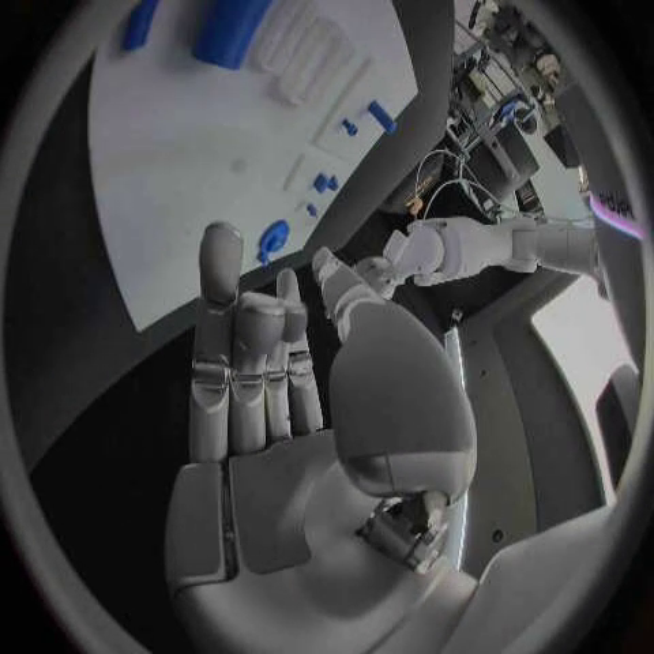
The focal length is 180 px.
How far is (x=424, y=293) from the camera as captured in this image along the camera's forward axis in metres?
2.670

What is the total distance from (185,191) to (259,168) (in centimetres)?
8.2

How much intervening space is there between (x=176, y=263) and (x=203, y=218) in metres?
0.057

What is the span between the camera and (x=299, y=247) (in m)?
0.444

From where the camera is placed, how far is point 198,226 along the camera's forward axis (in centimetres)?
16.1

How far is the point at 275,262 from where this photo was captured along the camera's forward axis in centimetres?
42.1

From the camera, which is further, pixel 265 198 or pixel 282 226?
pixel 282 226

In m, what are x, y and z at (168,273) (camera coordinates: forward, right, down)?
(0.169, -0.184, -0.051)

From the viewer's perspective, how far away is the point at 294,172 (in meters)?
0.211

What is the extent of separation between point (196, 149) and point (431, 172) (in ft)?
6.017

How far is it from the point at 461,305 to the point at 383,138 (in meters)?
3.034

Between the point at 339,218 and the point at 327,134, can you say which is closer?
the point at 327,134

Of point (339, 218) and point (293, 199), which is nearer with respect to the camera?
point (293, 199)

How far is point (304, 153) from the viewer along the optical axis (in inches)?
7.54

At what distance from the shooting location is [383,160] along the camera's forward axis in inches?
14.05

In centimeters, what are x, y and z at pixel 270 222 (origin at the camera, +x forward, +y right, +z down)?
(26.9, -8.3, -13.3)

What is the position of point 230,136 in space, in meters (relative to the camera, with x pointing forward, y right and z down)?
(0.111, -0.077, -0.128)

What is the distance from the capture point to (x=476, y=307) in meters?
2.256

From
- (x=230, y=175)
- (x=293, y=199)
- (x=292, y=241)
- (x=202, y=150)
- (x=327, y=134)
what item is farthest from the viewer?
(x=292, y=241)

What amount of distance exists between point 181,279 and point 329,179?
0.875 feet

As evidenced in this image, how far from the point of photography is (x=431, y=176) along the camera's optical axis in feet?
4.358

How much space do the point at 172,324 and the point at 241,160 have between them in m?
0.261

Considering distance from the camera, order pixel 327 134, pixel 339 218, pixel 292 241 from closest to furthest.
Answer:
1. pixel 327 134
2. pixel 292 241
3. pixel 339 218
